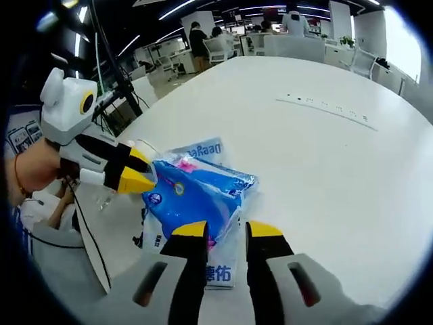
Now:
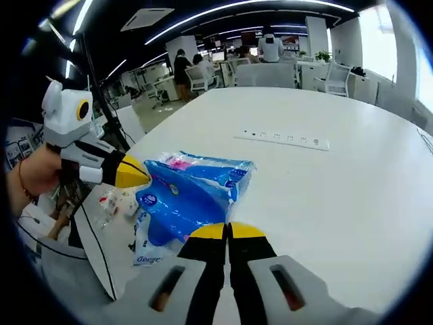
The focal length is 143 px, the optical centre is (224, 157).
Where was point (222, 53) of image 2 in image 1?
[242, 27]
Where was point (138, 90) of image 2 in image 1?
[152, 64]
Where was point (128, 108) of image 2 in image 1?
[143, 79]
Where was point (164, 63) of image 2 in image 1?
[180, 39]
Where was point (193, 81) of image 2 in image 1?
[212, 53]
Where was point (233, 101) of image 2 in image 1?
[264, 66]
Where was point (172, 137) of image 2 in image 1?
[196, 98]
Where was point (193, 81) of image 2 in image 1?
[211, 53]
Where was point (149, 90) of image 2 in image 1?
[165, 63]
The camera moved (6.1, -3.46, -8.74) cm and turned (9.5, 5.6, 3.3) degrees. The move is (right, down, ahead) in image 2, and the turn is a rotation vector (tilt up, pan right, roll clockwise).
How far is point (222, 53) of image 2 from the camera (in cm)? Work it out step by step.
Match in image 1: (242, 27)
Lens distortion: too large to triangulate
Estimated depth ≈ 278.4 cm
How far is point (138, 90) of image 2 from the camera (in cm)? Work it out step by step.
Match in image 1: (152, 64)
Lens distortion: too large to triangulate
Estimated depth ≈ 440.4 cm
